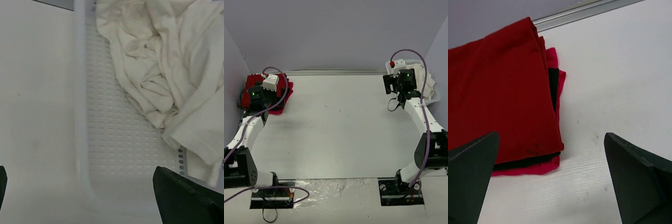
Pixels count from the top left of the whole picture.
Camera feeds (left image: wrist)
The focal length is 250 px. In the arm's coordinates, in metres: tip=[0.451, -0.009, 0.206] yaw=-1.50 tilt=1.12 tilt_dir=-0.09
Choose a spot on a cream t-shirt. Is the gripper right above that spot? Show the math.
Cream t-shirt: pixel (181, 69)
Spot straight below the gripper: (34, 185)
Gap right in the picture ~ 0.218 m
Gap up in the picture ~ 0.183 m
Picture right, in the arm's axes = (cos(yaw), sin(yaw)) = (cos(-1.50), sin(-1.50)) = (0.071, -0.997)
Picture up, in the arm's axes = (-sin(yaw), cos(yaw)) = (0.997, 0.071)
Move = gap right * picture right + gap up * picture up = 0.218 * (0.071, -0.997) + 0.183 * (0.997, 0.071) = (0.198, -0.204) m
Goal = tip + move = (0.451, -0.009) + (0.198, -0.204) = (0.649, -0.213) m
Distance to move = sqrt(0.198**2 + (-0.204)**2) = 0.284 m
Lined up (within 0.02 m)? 0.284 >= 0.02, so no
